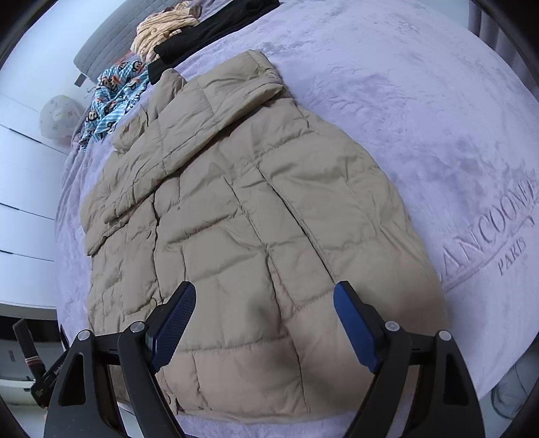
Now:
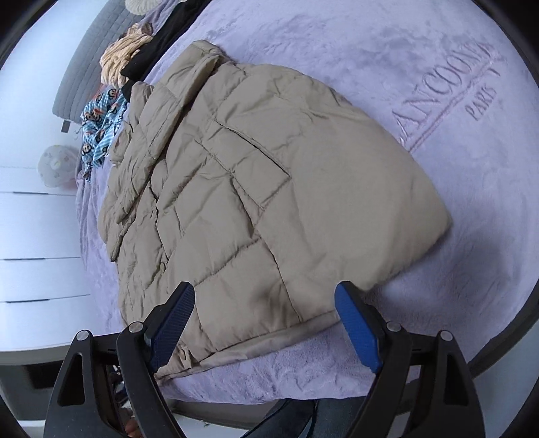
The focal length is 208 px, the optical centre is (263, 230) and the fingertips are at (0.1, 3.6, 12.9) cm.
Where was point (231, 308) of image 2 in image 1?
[242, 387]
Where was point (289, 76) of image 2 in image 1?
[364, 162]
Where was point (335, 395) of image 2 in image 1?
out of view
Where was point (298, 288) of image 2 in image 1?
[315, 389]
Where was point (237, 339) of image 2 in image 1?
[240, 411]
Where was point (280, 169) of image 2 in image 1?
[327, 274]
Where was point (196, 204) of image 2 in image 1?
[214, 264]
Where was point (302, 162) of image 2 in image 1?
[354, 277]
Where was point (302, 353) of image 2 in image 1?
[297, 428]
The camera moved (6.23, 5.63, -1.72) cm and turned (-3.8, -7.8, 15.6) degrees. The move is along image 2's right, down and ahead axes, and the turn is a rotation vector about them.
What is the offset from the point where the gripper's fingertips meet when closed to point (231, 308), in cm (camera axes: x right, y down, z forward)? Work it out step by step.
Match in image 1: (242, 387)
Lens distortion: too large to triangulate
Estimated depth ~ 16.2 cm
Right of the camera ~ -2.7 cm
Down from the camera ~ 6.4 cm
Offset = (right, down, depth) - fingertips = (-2.7, 6.4, 16.2) - (0.1, 3.6, 12.9) = (-2.8, 2.8, 3.3) cm
Between the fingers? no
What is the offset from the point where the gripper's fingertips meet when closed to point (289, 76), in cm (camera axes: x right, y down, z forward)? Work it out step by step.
Match in image 1: (364, 162)
Lens distortion: large, but it mostly cancels out here
Without the rotation = (364, 162) rotated by (3.8, 7.8, -15.6) degrees = (378, 109)
Disparity in x = 378 - 289 = 89 px
Pixels from centre = 378 - 263 = 115 px
Depth = (focal length * move right - pixels from centre * move ahead) / disparity = (208 * 6.23 - 115 * (-1.72)) / 89 = (1295.84 - (-197.8)) / 89 = 1493.64 / 89 = 16.8 cm
Right of the camera ~ 2.7 cm
Down from the camera ~ -15.7 cm
Offset = (right, down, depth) - fingertips = (2.7, -15.7, 16.8) - (0.1, 3.6, 12.9) = (2.6, -19.3, 3.9) cm
Between the fingers? no
